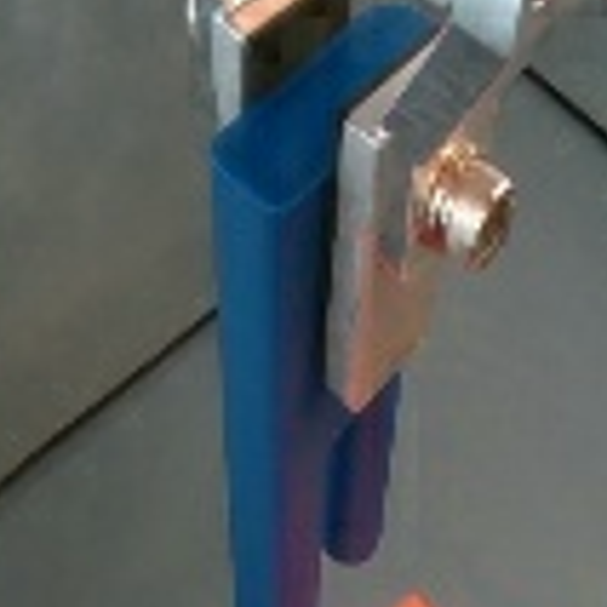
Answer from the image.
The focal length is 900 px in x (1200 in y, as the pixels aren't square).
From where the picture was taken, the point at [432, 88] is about 11.9 cm away.
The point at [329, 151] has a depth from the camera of 13.0 cm.
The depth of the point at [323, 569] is 44.2 cm.
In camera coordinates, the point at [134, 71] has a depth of 49.2 cm.
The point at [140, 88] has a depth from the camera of 49.4 cm.
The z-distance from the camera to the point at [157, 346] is 49.9 cm.
